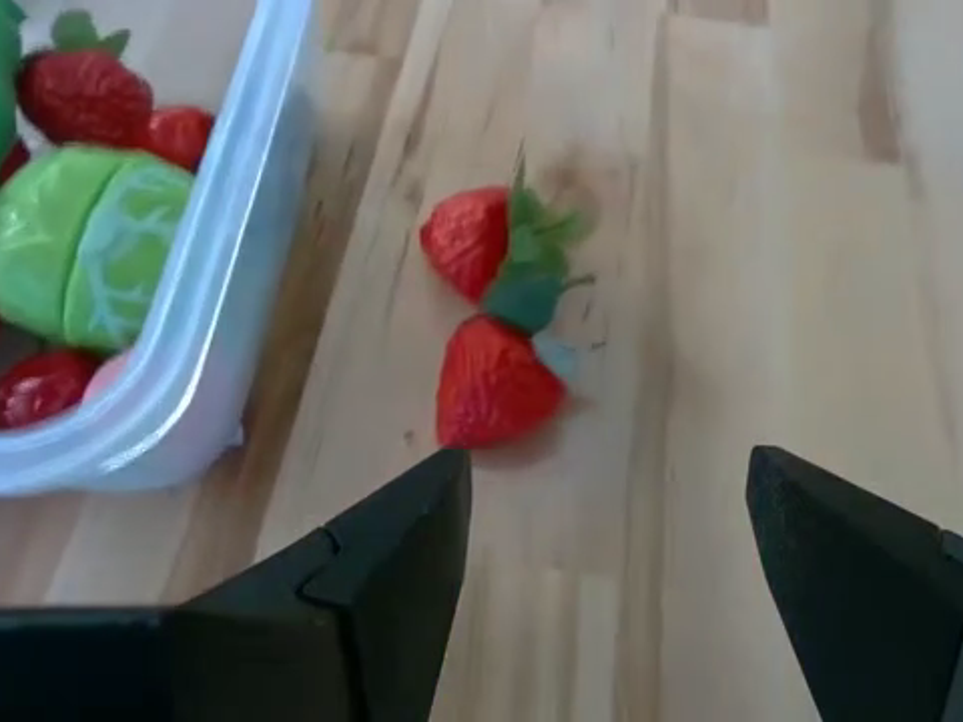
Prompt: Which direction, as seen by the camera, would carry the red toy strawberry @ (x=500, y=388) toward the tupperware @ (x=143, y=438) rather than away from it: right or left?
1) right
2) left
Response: 2) left

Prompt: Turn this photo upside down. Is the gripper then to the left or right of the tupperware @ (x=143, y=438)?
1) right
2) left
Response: 2) left

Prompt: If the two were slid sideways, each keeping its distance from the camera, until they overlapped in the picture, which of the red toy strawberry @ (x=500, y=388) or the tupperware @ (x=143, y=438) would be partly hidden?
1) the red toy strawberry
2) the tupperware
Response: 1) the red toy strawberry

